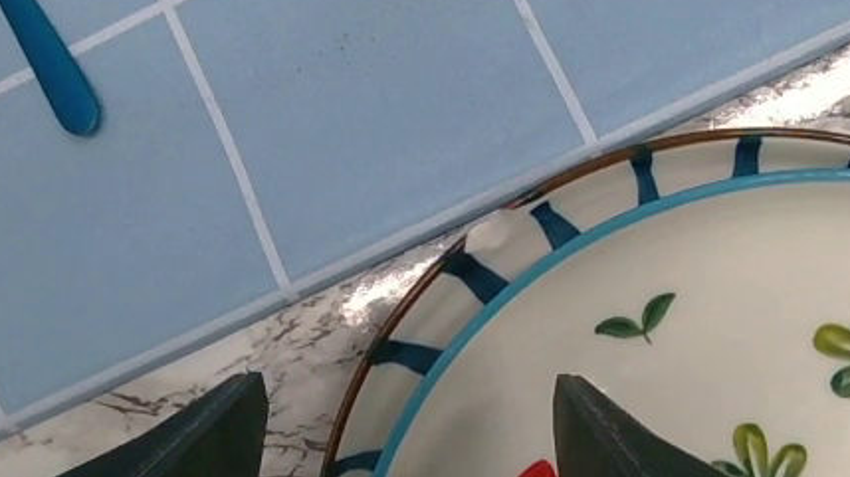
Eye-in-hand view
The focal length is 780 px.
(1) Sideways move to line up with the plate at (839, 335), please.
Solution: Right by 95 millimetres
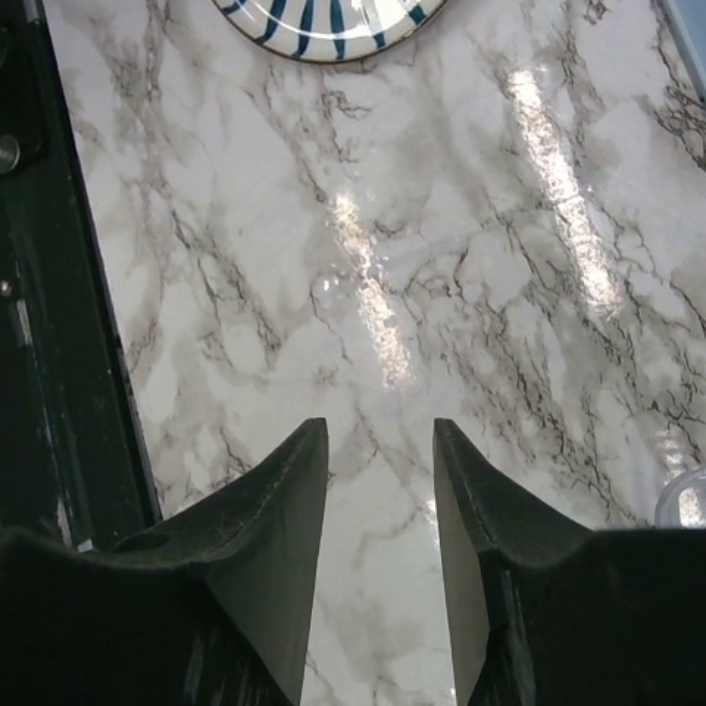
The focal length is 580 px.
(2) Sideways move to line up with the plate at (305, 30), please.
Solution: Left by 53 millimetres
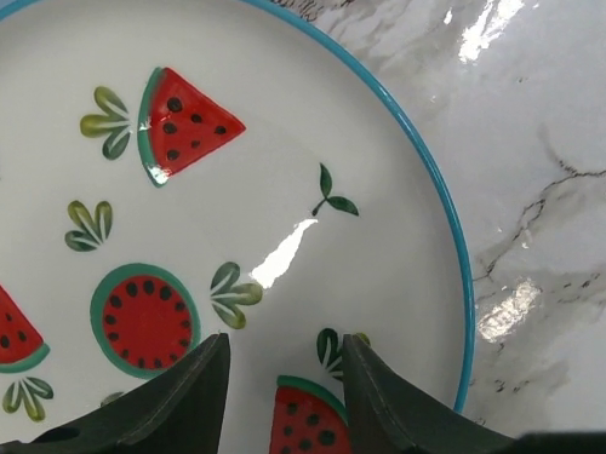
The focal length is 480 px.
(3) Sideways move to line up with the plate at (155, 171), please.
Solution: Left by 44 millimetres
